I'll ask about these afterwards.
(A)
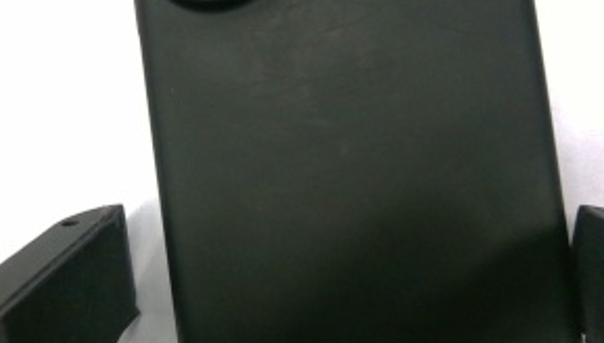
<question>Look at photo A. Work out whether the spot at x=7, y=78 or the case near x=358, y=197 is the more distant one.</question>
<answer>I think the spot at x=7, y=78.</answer>
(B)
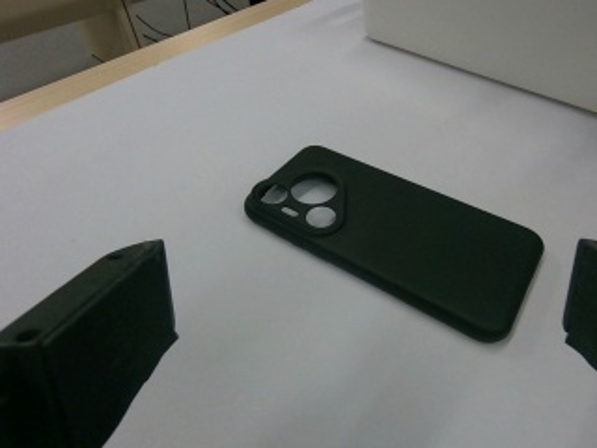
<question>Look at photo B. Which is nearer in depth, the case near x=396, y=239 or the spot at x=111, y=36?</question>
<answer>the case near x=396, y=239</answer>
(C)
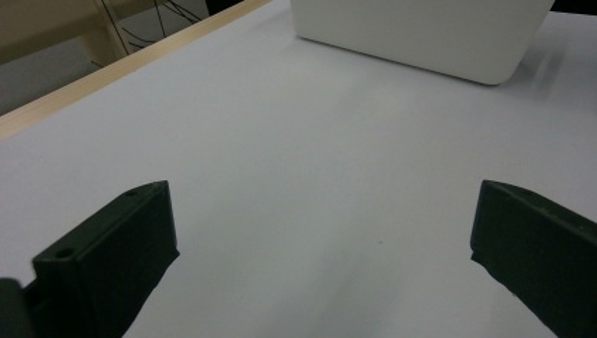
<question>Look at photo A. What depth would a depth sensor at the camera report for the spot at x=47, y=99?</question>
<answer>About 10.0 centimetres.</answer>
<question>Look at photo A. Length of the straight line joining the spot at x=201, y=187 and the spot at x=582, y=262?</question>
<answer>approx 6.9 centimetres</answer>
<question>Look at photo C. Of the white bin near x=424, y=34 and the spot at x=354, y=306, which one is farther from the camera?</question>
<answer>The white bin near x=424, y=34 sits farther back.</answer>
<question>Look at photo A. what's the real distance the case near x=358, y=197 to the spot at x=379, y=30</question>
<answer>About 2.9 centimetres.</answer>
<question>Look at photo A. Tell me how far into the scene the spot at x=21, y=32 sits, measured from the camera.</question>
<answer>10.1 centimetres.</answer>
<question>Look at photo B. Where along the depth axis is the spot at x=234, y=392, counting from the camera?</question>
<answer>Estimated at 18.2 centimetres.</answer>
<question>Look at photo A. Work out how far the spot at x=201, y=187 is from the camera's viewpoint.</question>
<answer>Somewhere near 8.1 centimetres.</answer>
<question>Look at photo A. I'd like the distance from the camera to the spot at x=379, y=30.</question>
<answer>About 8.0 centimetres.</answer>
